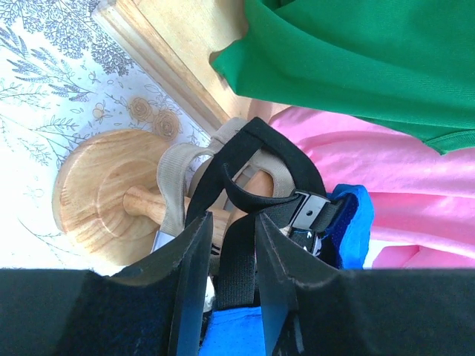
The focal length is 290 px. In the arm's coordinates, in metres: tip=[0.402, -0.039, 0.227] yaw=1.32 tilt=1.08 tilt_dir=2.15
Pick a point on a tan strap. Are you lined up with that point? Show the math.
Tan strap: at (174, 170)
Going straight down, the gripper lands at: (71, 180)
Gap right in the picture ≈ -0.014 m (measured parallel to the ground, though from here the point appears right of the landing spot)
Gap up in the picture ≈ 0.024 m
Picture right, in the arm's axes = (cos(yaw), sin(yaw)) = (cos(1.32), sin(1.32)) = (0.248, 0.969)
Picture up, in the arm's axes = (-sin(yaw), cos(yaw)) = (-0.969, 0.248)
Move = gap right × picture right + gap up × picture up = -0.014 × (0.248, 0.969) + 0.024 × (-0.969, 0.248) = (-0.027, -0.008) m
New position = tip + move = (0.402, -0.039) + (-0.027, -0.008) = (0.375, -0.047) m
Length of the move = √((-0.027)² + (-0.008)²) = 0.028 m
Lined up (within 0.02 m)? 0.028 ≥ 0.02, so no
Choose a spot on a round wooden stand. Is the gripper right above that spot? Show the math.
Round wooden stand: at (104, 193)
Going straight down, the gripper lands at: (71, 180)
Gap right in the picture ≈ 0.028 m
Gap up in the picture ≈ -0.017 m
Picture right, in the arm's axes = (cos(yaw), sin(yaw)) = (cos(1.32), sin(1.32)) = (0.248, 0.969)
Picture up, in the arm's axes = (-sin(yaw), cos(yaw)) = (-0.969, 0.248)
Move = gap right × picture right + gap up × picture up = 0.028 × (0.248, 0.969) + (-0.017) × (-0.969, 0.248) = (0.023, 0.023) m
New position = tip + move = (0.402, -0.039) + (0.023, 0.023) = (0.425, -0.016) m
Length of the move = √(0.023² + 0.023²) = 0.033 m
Lined up (within 0.02 m)? 0.033 ≥ 0.02, so no
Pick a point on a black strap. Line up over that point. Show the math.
Black strap: at (237, 259)
Going straight down, the gripper lands at: (71, 180)
Gap right in the picture ≈ 0.007 m
Gap up in the picture ≈ -0.026 m
Picture right, in the arm's axes = (cos(yaw), sin(yaw)) = (cos(1.32), sin(1.32)) = (0.248, 0.969)
Picture up, in the arm's axes = (-sin(yaw), cos(yaw)) = (-0.969, 0.248)
Move = gap right × picture right + gap up × picture up = 0.007 × (0.248, 0.969) + (-0.026) × (-0.969, 0.248) = (0.027, 0.000) m
New position = tip + move = (0.402, -0.039) + (0.027, 0.000) = (0.429, -0.039) m
Length of the move = √(0.027² + 0.000²) = 0.027 m
Lined up to begin with (within 0.02 m)? 0.027 ≥ 0.02, so no
